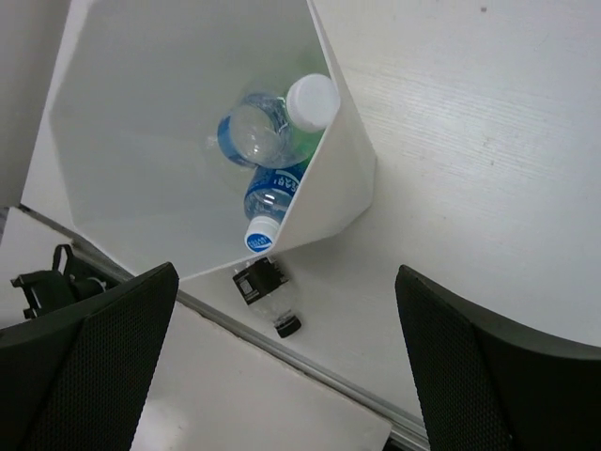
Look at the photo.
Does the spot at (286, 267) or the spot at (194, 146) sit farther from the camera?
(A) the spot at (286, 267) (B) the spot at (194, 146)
A
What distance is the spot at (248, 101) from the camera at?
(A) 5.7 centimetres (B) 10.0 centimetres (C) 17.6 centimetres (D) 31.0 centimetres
D
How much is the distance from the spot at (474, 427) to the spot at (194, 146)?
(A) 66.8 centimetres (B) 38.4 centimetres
B
